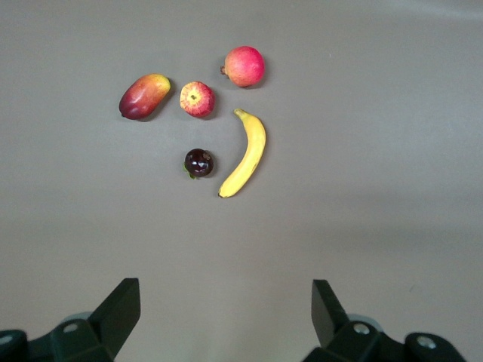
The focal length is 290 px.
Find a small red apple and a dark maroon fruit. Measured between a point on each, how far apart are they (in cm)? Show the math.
Small red apple: pixel (197, 98), depth ~ 56.8 cm
Dark maroon fruit: pixel (198, 160), depth ~ 59.7 cm
Difference in the image plane ~ 11.8 cm
Depth difference = 59.7 - 56.8 = 2.9 cm
Total distance = sqrt(difference in the image plane**2 + depth difference**2) = sqrt(11.8**2 + 2.9**2) = 12.2 cm
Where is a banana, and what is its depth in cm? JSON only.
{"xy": [240, 175], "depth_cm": 60.5}
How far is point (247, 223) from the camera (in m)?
0.65
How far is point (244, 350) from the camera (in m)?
0.68
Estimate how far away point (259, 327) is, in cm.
67.4
